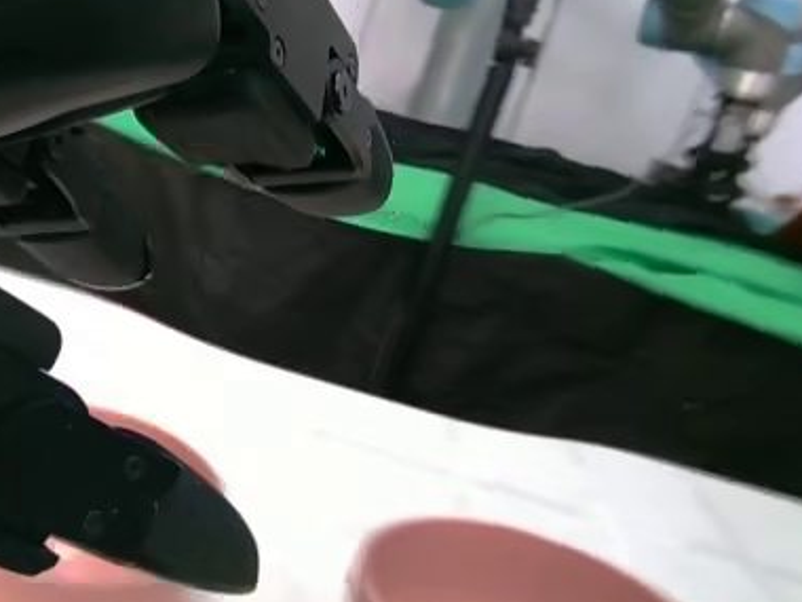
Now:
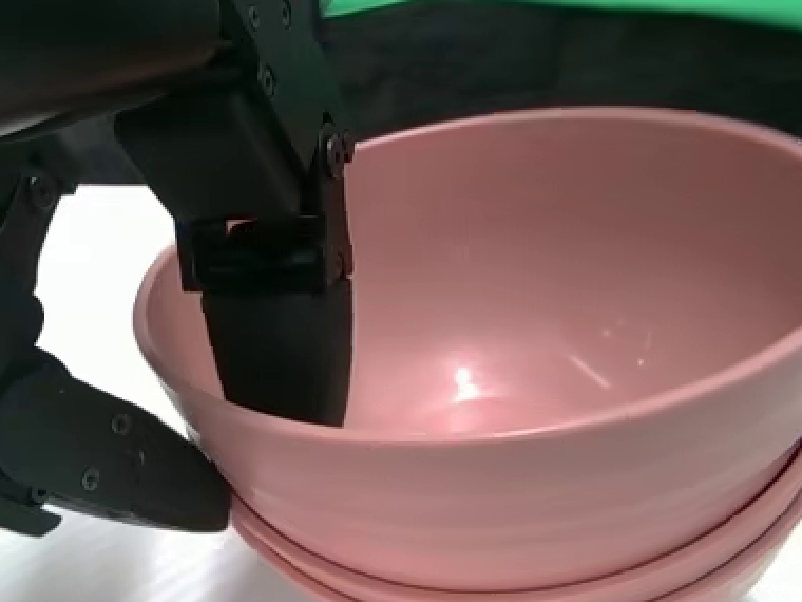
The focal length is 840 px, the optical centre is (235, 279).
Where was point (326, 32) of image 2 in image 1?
[451, 253]
